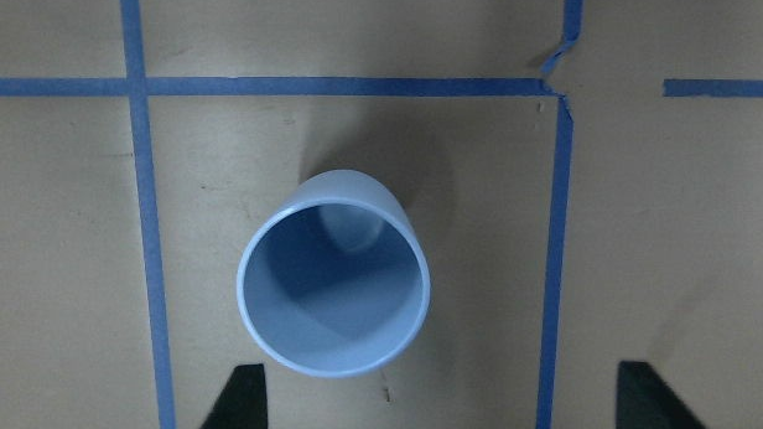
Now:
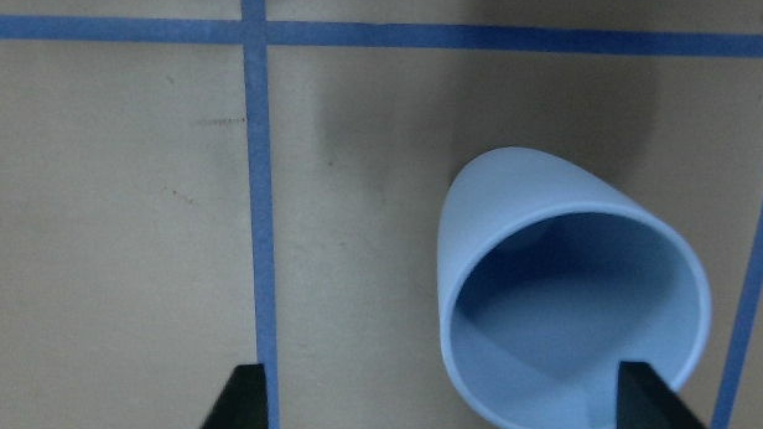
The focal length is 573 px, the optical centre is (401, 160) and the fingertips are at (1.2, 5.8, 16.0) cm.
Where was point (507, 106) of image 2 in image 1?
[337, 138]
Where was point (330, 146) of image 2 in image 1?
[202, 173]
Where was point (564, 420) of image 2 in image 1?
[342, 364]
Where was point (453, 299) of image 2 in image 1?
[243, 269]
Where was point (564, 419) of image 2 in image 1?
[343, 363]
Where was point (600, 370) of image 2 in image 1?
[380, 331]
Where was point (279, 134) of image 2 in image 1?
[160, 165]
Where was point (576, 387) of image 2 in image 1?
[360, 343]
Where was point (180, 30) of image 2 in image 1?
[79, 86]
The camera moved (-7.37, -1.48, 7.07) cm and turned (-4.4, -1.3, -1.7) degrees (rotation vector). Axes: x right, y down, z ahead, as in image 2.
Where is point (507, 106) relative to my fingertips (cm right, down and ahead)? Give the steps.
Match in image 1: (337, 138)
Lens distortion: small
Without the rotation = (337, 138) rotated by (4.4, 1.3, 1.7) degrees = (351, 92)
Shift in x = 351 - 507 = -156 px
Pixels from centre = 351 - 401 = -50 px
Depth = (focal length * move right - pixels from centre * move ahead) / shift = (573 * (-7.37) - (-50) * 7.07) / (-156) = (-4223.01 - (-353.5)) / (-156) = -3869.51 / (-156) = 24.8 cm
Right of the camera = (x - centre x) * depth / focal length = (507 - 401) * 24.8 / 573 = 4.6 cm
Down from the camera = (y - centre y) * depth / focal length = (106 - 160) * 24.8 / 573 = -2.3 cm
From the fingertips = (right, down, depth) - fingertips = (4.6, -2.3, 24.8) - (1.2, 5.8, 16.0) = (3.4, -8.1, 8.8) cm
Between the fingers? no
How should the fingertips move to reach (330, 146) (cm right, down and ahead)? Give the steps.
Match in image 1: (202, 173)
Lens distortion: small
Without the rotation = (202, 173) rotated by (4.4, 1.3, 1.7) degrees = (217, 123)
Shift in x = 217 - 330 = -113 px
Pixels from centre = 217 - 401 = -184 px
Depth = (focal length * move right - pixels from centre * move ahead) / shift = (573 * (-7.37) - (-184) * 7.07) / (-113) = (-4223.01 - (-1300.88)) / (-113) = -2922.13 / (-113) = 25.9 cm
Right of the camera = (x - centre x) * depth / focal length = (330 - 401) * 25.9 / 573 = -3.2 cm
Down from the camera = (y - centre y) * depth / focal length = (146 - 160) * 25.9 / 573 = -0.6 cm
From the fingertips = (right, down, depth) - fingertips = (-3.2, -0.6, 25.9) - (1.2, 5.8, 16.0) = (-4.4, -6.4, 9.9) cm
Between the fingers? no
